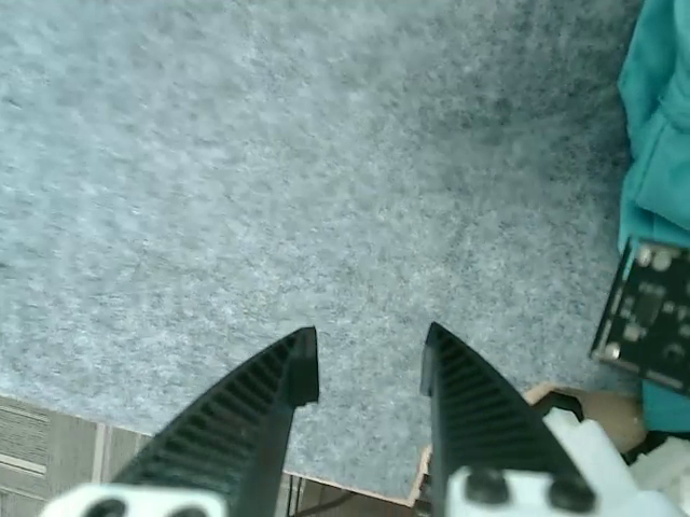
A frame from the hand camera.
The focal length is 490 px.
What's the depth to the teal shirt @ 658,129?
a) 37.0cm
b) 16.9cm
b
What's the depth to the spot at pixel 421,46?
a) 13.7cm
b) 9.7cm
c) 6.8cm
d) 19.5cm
d
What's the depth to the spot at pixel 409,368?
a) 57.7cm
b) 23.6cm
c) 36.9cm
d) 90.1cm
b
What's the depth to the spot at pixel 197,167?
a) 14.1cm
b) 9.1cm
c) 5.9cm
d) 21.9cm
d
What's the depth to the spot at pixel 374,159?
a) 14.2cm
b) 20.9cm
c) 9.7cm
b
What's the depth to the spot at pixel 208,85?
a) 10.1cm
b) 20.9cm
b
